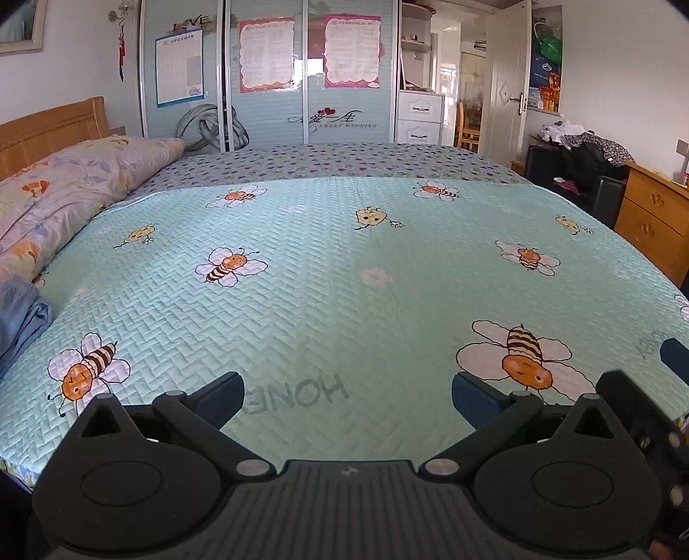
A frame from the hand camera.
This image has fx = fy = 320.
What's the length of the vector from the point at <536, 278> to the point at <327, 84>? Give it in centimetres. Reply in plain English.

In the real scene, the point at <536, 278> and the point at <327, 84> are separated by 232.8 cm, point to point.

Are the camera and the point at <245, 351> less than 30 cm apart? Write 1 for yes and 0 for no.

0

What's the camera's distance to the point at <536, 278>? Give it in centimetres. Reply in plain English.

The point at <536, 278> has a depth from the camera of 51.2 cm.

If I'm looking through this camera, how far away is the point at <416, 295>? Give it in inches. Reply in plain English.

The point at <416, 295> has a depth from the camera of 18.4 in.

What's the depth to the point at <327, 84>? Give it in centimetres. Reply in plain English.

From where the picture was taken, the point at <327, 84> is about 210.7 cm away.

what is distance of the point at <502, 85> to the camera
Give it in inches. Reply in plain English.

Along the camera's viewing axis, the point at <502, 85> is 93.8 in out.

